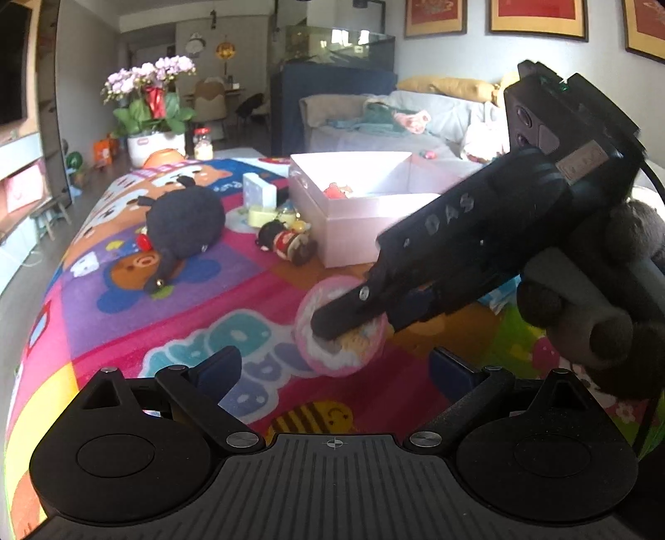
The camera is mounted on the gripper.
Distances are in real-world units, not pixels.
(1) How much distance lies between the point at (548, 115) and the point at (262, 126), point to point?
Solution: Approx. 13.2 feet
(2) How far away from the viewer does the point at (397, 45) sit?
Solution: Approx. 6.7 feet
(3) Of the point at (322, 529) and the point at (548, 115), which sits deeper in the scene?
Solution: The point at (548, 115)
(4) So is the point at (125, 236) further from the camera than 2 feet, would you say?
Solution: No
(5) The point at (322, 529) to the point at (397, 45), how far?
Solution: Approx. 9.4 feet
